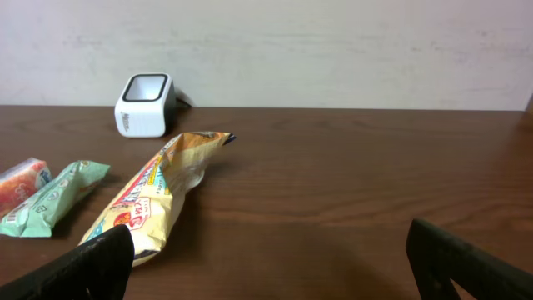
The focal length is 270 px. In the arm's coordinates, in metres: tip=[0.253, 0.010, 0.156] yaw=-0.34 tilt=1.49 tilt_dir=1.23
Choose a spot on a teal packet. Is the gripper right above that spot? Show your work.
Teal packet: at (28, 222)
Where the gripper would land: below the picture
Gap right in the picture ≈ -0.255 m
Gap up in the picture ≈ 0.144 m
Picture right, in the arm's axes = (cos(yaw), sin(yaw)) = (cos(-0.34), sin(-0.34)) = (0.943, -0.333)
Picture up, in the arm's axes = (-sin(yaw), cos(yaw)) = (0.333, 0.943)
Move = gap right · picture right + gap up · picture up = -0.255 · (0.943, -0.333) + 0.144 · (0.333, 0.943) = (-0.193, 0.221) m
New position = tip + move = (0.253, 0.010) + (-0.193, 0.221) = (0.060, 0.231) m
Distance to move = √((-0.193)² + 0.221²) = 0.293 m
Lined up (within 0.02 m)? 0.293 ≥ 0.02, so no
